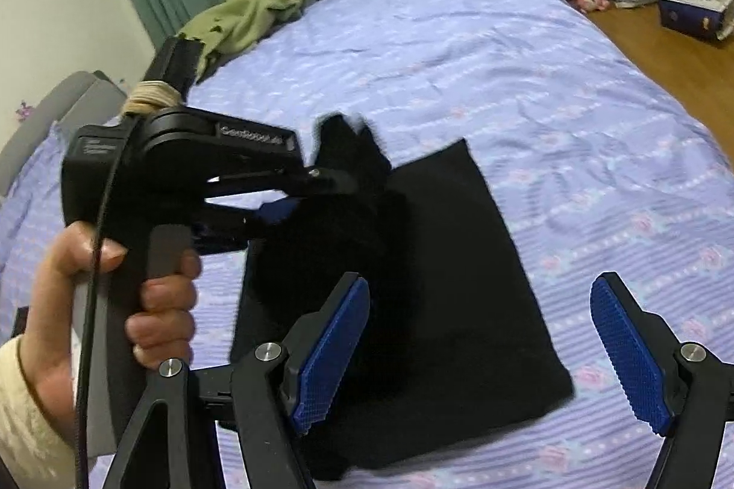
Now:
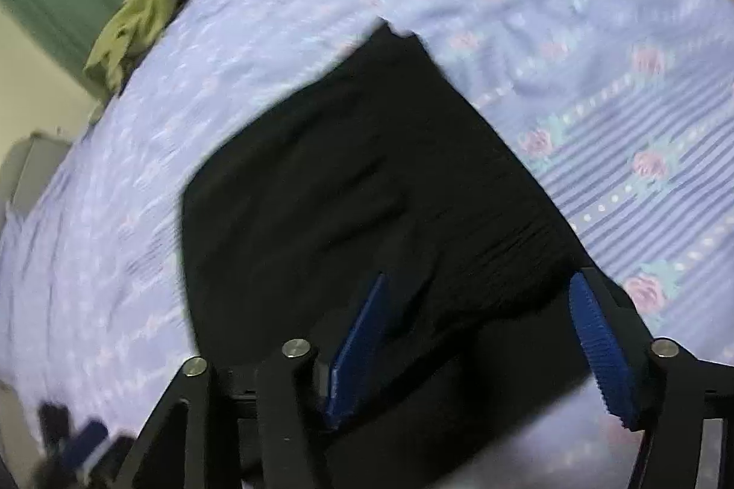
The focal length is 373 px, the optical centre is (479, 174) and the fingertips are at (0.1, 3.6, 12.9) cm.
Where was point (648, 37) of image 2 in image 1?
[649, 208]
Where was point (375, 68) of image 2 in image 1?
[443, 166]
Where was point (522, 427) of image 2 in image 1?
[497, 435]
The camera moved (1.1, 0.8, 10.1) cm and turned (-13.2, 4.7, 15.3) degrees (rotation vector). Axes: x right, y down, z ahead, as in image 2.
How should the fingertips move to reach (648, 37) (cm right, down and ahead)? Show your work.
In image 1: (649, 208)
Lens distortion: too large to triangulate
Depth by eye ≈ 22.1 cm
Right of the camera ≈ 11.5 cm
Down from the camera ≈ -9.3 cm
From the fingertips = (right, down, depth) − fingertips = (11.5, -9.3, 22.1) − (0.1, 3.6, 12.9) = (11.4, -12.9, 9.2) cm
Between the fingers? no
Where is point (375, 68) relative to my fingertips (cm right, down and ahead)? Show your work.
In image 1: (443, 166)
Lens distortion: too large to triangulate
Depth by eye ≈ 24.9 cm
Right of the camera ≈ -7.4 cm
Down from the camera ≈ -7.6 cm
From the fingertips = (right, down, depth) − fingertips = (-7.4, -7.6, 24.9) − (0.1, 3.6, 12.9) = (-7.5, -11.2, 12.0) cm
Between the fingers? no
